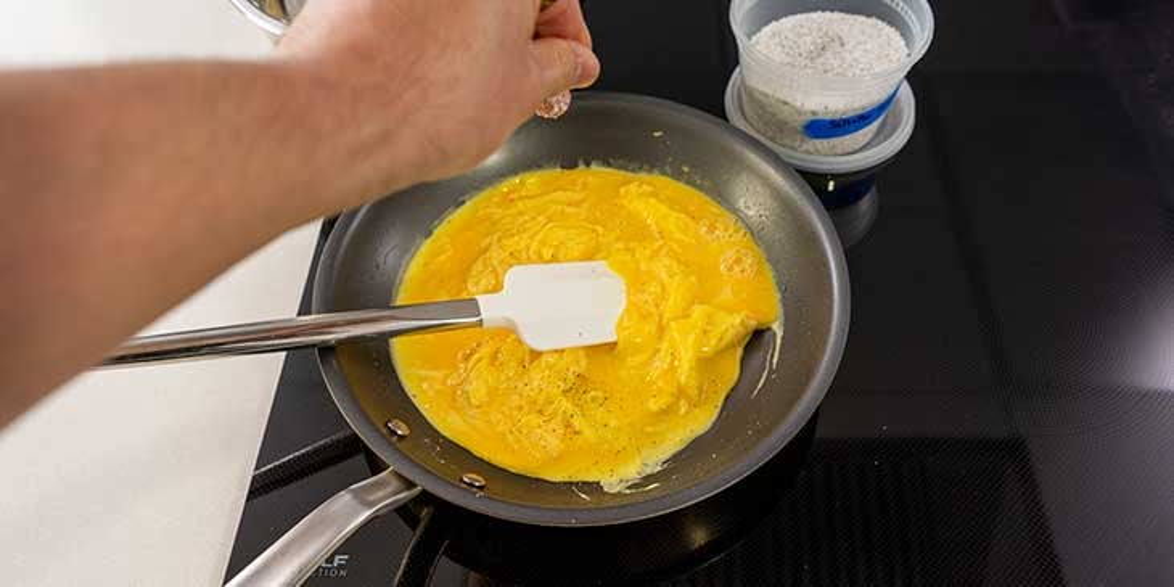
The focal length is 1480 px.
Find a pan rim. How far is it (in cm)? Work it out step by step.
Location: (639, 507)
Edges: (354, 430), (846, 299)
Size in pixels = sqrt((846 - 354)**2 + (430 - 299)**2) = 509 px
Physical size ~ 23.0 cm
Depth = focal length * physical size / size in pixels = 1480 * 23.0 / 509 = 66.9 cm
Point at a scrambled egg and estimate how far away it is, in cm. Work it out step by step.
Location: (607, 380)
Edges: (407, 386), (764, 261)
Size in pixels = sqrt((764 - 407)**2 + (386 - 261)**2) = 378 px
Physical size ~ 19.1 cm
Depth = focal length * physical size / size in pixels = 1480 * 19.1 / 378 = 74.8 cm
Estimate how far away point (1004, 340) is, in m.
0.762
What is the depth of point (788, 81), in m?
0.810
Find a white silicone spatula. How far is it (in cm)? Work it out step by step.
Location: (518, 309)
Edges: (103, 362), (624, 295)
Size in pixels = sqrt((624 - 103)**2 + (362 - 295)**2) = 525 px
Physical size ~ 25.9 cm
Depth = focal length * physical size / size in pixels = 1480 * 25.9 / 525 = 73.0 cm
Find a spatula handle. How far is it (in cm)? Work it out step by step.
Location: (295, 332)
Edges: (102, 364), (478, 309)
Size in pixels = sqrt((478 - 102)**2 + (364 - 309)**2) = 380 px
Physical size ~ 17.7 cm
Depth = focal length * physical size / size in pixels = 1480 * 17.7 / 380 = 68.9 cm
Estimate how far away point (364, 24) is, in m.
0.577
